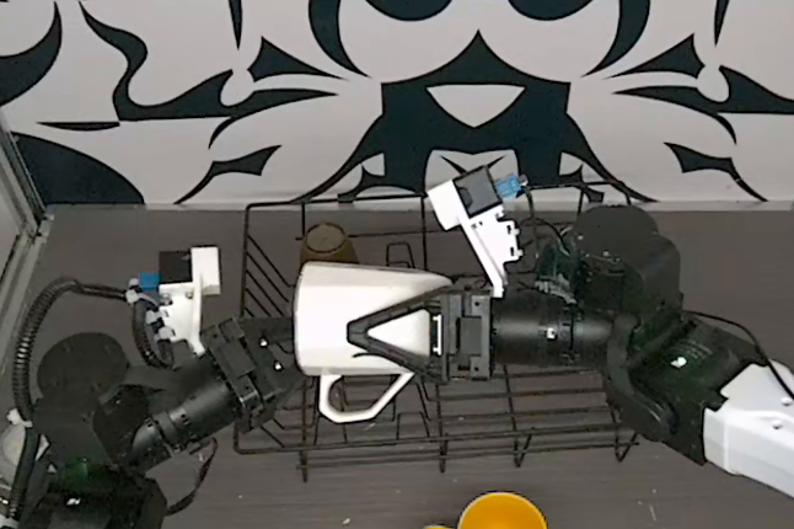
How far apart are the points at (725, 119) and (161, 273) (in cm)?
77.0
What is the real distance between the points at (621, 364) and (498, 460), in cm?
39.9
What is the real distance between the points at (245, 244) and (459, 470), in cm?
34.6
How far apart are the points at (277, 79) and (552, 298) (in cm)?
61.0
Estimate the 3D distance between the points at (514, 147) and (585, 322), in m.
0.596
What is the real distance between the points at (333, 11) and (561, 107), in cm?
30.4
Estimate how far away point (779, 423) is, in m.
0.554
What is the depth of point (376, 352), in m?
0.654
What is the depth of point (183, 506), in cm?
69.4
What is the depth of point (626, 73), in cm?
112.4
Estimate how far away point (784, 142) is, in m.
1.209
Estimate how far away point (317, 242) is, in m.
1.067
